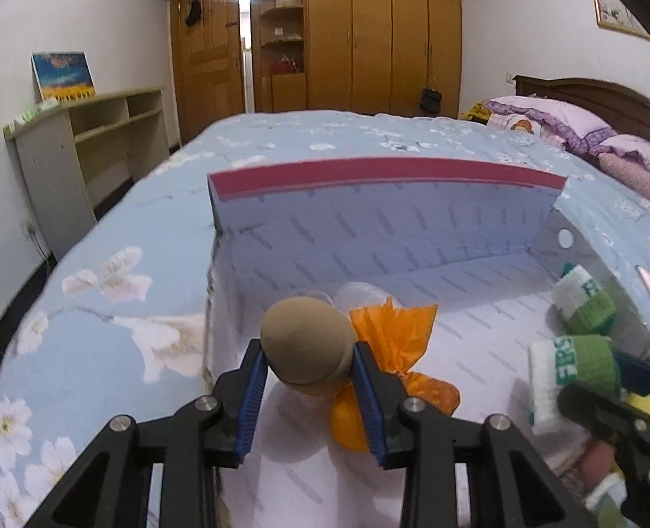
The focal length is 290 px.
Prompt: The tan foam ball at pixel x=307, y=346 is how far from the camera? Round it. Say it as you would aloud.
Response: Ten centimetres

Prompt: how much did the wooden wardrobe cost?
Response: Can't tell from a photo.

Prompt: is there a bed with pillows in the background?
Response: Yes, there are pillows by the headboard at the far right.

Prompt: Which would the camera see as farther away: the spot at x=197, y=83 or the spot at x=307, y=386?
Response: The spot at x=197, y=83

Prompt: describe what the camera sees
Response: A black gripper holds a tan rounded object over an open box on a floral bedspread, with an orange wrapped item and green-and-white rolls in the box and a wardrobe and desk behind.

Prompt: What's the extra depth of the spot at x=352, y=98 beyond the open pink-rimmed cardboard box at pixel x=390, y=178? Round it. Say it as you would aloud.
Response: Two hundred thirty-one centimetres

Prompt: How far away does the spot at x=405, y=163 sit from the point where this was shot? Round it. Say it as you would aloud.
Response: Sixteen centimetres

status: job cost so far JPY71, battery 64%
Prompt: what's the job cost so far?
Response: JPY71

